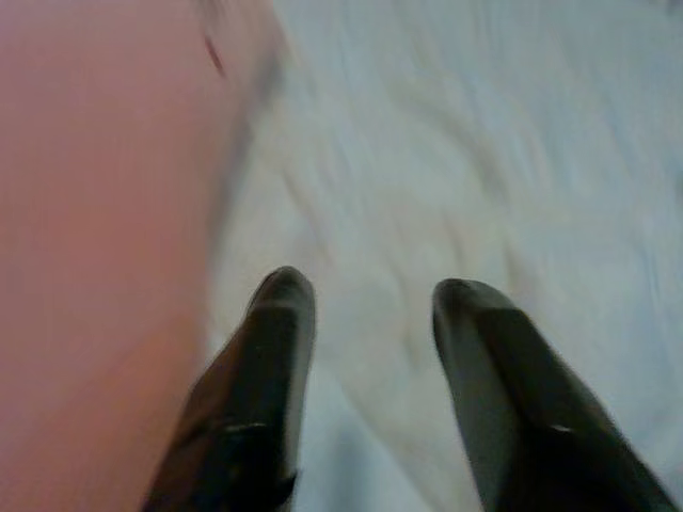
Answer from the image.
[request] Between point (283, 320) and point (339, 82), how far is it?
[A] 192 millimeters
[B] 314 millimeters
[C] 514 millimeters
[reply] [B] 314 millimeters
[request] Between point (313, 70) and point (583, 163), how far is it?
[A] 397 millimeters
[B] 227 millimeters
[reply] [B] 227 millimeters
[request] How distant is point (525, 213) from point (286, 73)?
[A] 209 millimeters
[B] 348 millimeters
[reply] [A] 209 millimeters
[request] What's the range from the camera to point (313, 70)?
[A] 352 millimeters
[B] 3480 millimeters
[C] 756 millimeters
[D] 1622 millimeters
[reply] [A] 352 millimeters
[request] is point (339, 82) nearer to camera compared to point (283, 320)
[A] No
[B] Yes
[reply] [A] No
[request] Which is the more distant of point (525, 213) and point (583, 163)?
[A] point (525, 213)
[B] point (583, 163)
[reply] [B] point (583, 163)
